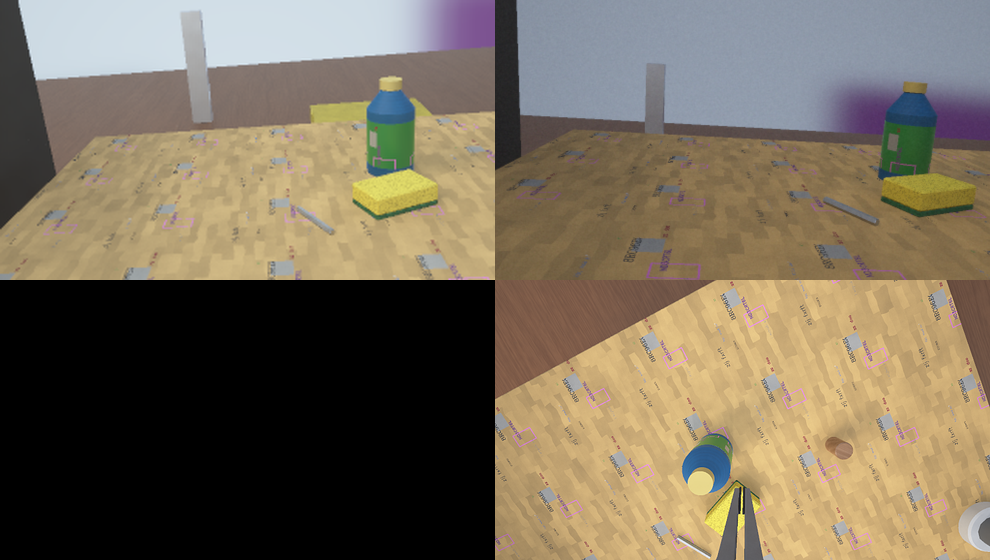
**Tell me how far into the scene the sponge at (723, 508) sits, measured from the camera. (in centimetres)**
The distance between the lens and the sponge at (723, 508) is 36.9 cm.

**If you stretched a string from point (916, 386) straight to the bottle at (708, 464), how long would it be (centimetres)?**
Straight-line distance, point (916, 386) to the bottle at (708, 464): 37.8 cm.

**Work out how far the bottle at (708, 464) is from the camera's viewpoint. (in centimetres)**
The estimated depth of the bottle at (708, 464) from the camera is 26.8 cm.

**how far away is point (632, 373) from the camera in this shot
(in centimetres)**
Looking through the camera, point (632, 373) is about 36.6 cm away.

